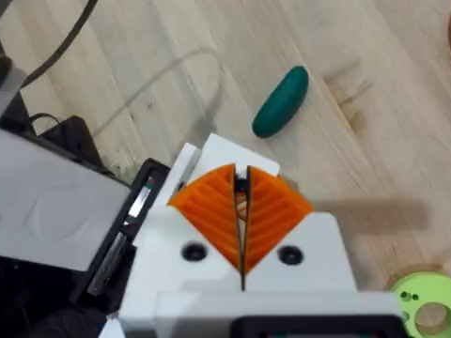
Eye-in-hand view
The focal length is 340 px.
Q1. What is the depth value of the dark green vegetable at (281,106)?
(1) 9.1 inches
(2) 14.6 inches
A1. 2

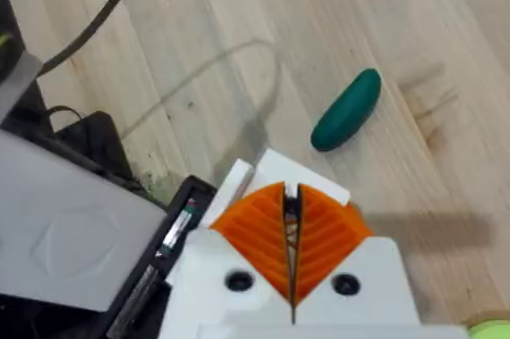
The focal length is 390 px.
Q2. What is the depth value of the dark green vegetable at (345,118)?
(1) 13.7 inches
(2) 135.2 inches
(3) 29.4 inches
(4) 63.1 inches
A2. 1

